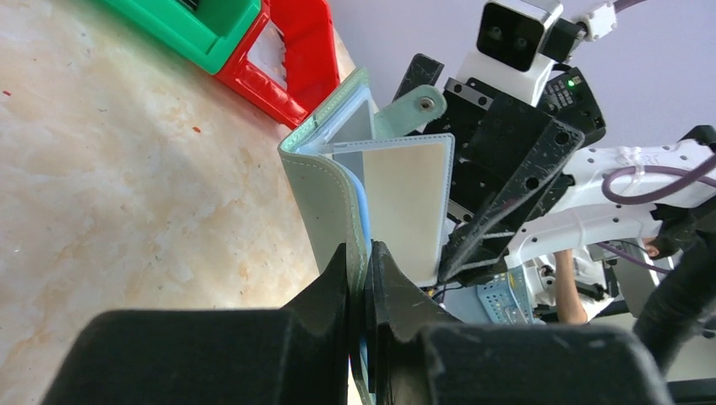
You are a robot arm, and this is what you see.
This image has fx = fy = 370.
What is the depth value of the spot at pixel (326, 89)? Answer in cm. 40.0 centimetres
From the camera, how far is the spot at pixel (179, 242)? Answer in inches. 10.2 inches
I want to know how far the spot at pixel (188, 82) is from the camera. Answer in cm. 31.6 centimetres
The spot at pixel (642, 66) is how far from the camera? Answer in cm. 65.2 centimetres
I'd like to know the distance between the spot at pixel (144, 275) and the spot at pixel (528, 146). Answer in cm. 26.3 centimetres
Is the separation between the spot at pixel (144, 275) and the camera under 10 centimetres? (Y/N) N
